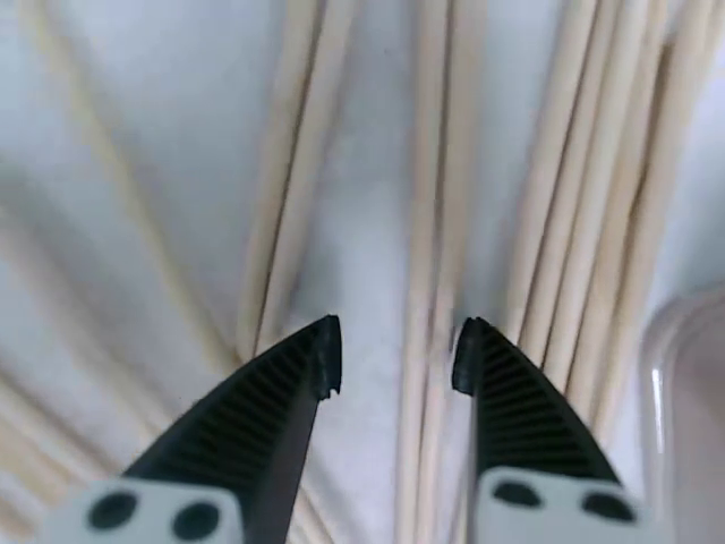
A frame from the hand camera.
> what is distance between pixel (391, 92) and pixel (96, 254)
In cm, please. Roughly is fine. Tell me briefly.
I get 8 centimetres.
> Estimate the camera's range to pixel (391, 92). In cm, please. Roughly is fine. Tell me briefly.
The camera is 11 centimetres from pixel (391, 92).
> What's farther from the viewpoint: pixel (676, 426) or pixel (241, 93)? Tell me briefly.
Pixel (676, 426) is the more distant one.
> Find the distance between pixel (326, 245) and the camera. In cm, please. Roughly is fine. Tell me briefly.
The depth is 12 centimetres.
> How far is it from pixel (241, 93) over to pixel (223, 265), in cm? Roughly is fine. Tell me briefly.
That's roughly 4 centimetres.
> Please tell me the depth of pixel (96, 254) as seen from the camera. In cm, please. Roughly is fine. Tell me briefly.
The depth is 12 centimetres.
